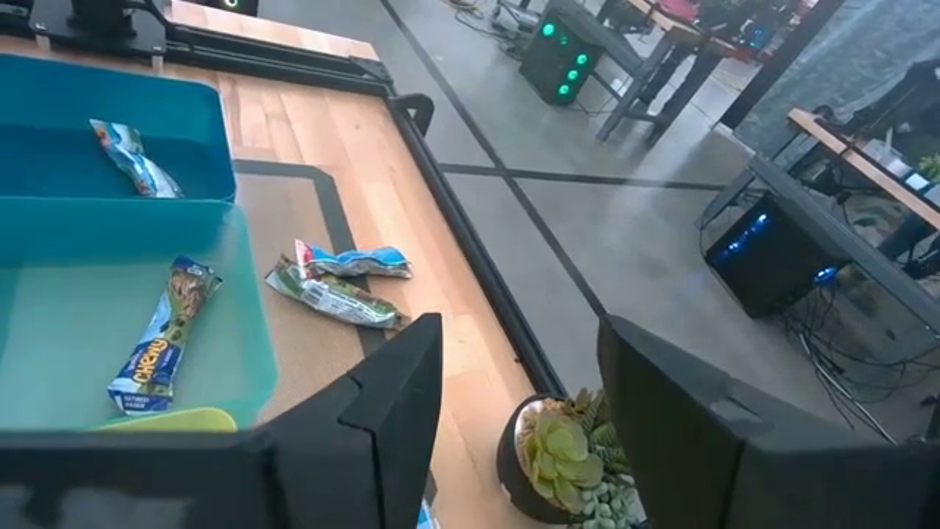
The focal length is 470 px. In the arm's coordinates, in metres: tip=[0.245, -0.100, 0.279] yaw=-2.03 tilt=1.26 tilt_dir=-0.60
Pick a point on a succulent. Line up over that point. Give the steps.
Succulent: at (563, 465)
Where the gripper would land: below the image
Error right in the image ≈ 0.153 m
Error up in the image ≈ 0.096 m
Image right, in the arm's axes = (cos(yaw), sin(yaw)) = (cos(-2.03), sin(-2.03)) = (-0.443, -0.896)
Image up, in the arm's axes = (-sin(yaw), cos(yaw)) = (0.896, -0.443)
Move = error right × image right + error up × image up = 0.153 × (-0.443, -0.896) + 0.096 × (0.896, -0.443) = (0.018, -0.180) m
Goal = tip + move = (0.245, -0.100) + (0.018, -0.180) = (0.263, -0.280) m
Distance to move = √(0.018² + (-0.180)²) = 0.181 m
Lined up before moving (within 0.02 m)? 0.181 ≥ 0.02, so no
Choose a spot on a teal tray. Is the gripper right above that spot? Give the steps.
Teal tray: at (90, 250)
Where the gripper would land: below the image
Error right in the image ≈ -0.235 m
Error up in the image ≈ 0.223 m
Image right, in the arm's axes = (cos(yaw), sin(yaw)) = (cos(-2.03), sin(-2.03)) = (-0.443, -0.896)
Image up, in the arm's axes = (-sin(yaw), cos(yaw)) = (0.896, -0.443)
Move = error right × image right + error up × image up = -0.235 × (-0.443, -0.896) + 0.223 × (0.896, -0.443) = (0.304, 0.112) m
Goal = tip + move = (0.245, -0.100) + (0.304, 0.112) = (0.549, 0.012) m
Distance to move = √(0.304² + 0.112²) = 0.324 m
Lined up (within 0.02 m)? 0.324 ≥ 0.02, so no
